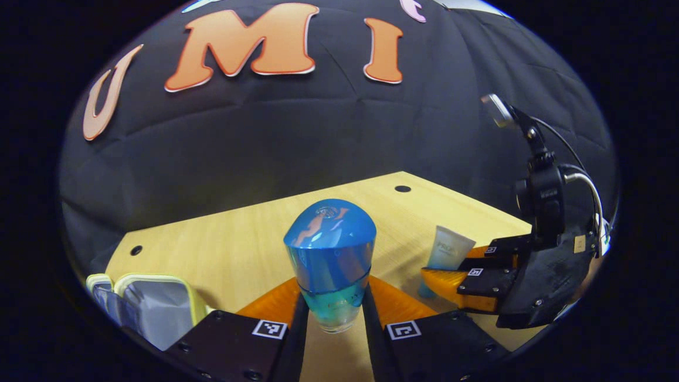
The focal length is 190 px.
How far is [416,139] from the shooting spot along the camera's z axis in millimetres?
620

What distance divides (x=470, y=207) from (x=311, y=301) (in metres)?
0.521

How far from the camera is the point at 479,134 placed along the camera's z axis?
478mm

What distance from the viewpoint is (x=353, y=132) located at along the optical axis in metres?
0.549

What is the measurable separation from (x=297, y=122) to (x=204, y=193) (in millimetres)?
338

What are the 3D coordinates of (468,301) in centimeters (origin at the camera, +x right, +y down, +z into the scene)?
(11.5, 11.1, 10.9)

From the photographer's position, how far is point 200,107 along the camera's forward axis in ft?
1.000

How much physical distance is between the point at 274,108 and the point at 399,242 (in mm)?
449

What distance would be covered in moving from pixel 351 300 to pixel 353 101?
1.800ft

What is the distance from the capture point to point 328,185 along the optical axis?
0.602 metres

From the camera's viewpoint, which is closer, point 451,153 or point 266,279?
point 266,279

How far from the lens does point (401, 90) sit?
1.640 ft

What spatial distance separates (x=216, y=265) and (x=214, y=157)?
11.37 inches

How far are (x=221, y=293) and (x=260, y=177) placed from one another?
354 millimetres

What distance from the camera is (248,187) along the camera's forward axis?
0.480 m

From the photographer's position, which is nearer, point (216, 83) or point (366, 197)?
point (216, 83)

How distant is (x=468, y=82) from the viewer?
412mm

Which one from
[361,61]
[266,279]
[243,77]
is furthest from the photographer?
[361,61]

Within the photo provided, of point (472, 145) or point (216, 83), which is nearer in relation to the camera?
point (216, 83)

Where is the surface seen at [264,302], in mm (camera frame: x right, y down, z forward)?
(-46, 77, 90)

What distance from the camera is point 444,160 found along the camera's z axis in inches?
24.25

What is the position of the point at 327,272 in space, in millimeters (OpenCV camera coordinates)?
(-6, 45, 83)

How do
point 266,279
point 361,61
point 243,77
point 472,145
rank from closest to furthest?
point 266,279 → point 243,77 → point 361,61 → point 472,145
